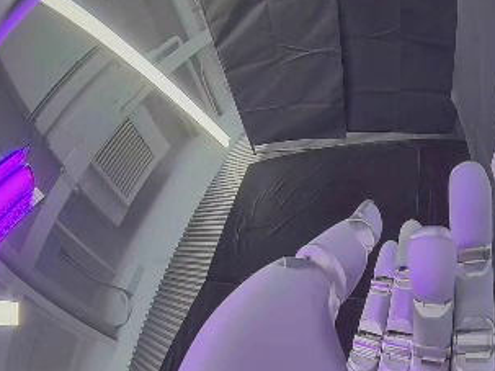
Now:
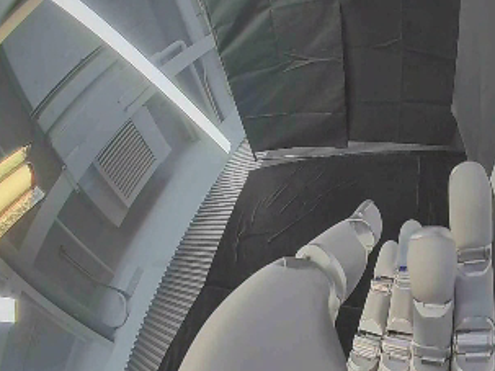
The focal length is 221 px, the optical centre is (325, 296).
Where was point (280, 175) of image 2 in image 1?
[279, 168]
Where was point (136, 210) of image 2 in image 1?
[136, 208]
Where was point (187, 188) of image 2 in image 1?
[186, 184]
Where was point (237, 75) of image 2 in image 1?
[234, 69]
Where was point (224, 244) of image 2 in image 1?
[225, 239]
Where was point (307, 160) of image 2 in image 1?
[306, 152]
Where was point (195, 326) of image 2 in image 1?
[196, 322]
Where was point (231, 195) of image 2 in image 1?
[230, 189]
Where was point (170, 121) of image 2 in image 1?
[168, 118]
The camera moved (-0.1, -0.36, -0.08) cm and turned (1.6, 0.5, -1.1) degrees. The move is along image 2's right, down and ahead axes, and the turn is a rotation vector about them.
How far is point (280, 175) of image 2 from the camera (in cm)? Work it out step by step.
Same point in image 1: (279, 168)
Lens distortion: too large to triangulate
Depth ≈ 121.0 cm
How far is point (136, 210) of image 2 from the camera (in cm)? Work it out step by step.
Same point in image 1: (136, 208)
Lens distortion: too large to triangulate
Depth ≈ 162.6 cm
